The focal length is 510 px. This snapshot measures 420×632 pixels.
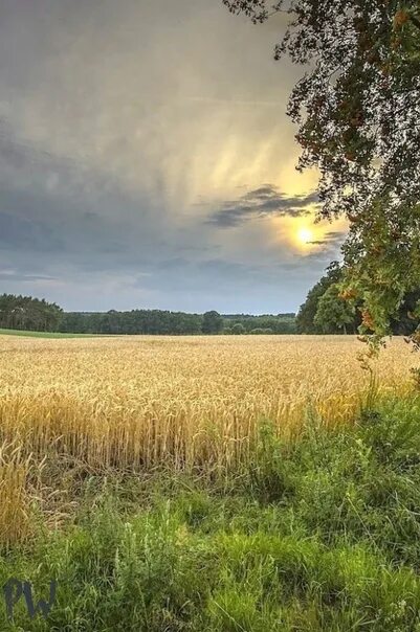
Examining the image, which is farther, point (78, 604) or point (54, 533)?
point (54, 533)

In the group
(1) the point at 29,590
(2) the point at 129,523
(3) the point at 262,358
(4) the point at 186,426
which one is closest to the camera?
(1) the point at 29,590

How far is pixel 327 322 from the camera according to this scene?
67062 millimetres

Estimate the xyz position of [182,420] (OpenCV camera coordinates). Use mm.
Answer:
(-418, 1600, 7805)

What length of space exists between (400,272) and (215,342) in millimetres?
38695

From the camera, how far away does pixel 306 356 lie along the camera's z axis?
21469 millimetres

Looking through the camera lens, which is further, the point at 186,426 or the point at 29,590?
the point at 186,426

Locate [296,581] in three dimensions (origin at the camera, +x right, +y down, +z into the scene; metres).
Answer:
(0.72, 2.19, 4.20)

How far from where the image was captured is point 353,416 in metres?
8.68

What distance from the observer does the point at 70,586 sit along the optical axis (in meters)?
3.89

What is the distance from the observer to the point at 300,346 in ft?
108

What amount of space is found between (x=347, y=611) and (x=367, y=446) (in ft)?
10.5

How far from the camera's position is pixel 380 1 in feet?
17.0

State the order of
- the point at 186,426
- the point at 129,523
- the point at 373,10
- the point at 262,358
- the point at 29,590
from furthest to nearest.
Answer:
the point at 262,358 > the point at 186,426 > the point at 373,10 > the point at 129,523 > the point at 29,590

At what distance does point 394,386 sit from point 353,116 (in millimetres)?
7245

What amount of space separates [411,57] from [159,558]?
4.89 m

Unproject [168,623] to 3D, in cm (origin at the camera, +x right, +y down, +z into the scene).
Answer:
(-30, 220, 364)

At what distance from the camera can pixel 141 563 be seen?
149 inches

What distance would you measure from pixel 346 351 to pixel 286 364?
1192 cm

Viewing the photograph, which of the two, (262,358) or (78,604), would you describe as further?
(262,358)

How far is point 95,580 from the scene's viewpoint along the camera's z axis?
4016mm

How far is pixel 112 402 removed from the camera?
8320 millimetres

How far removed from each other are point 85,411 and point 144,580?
14.8ft
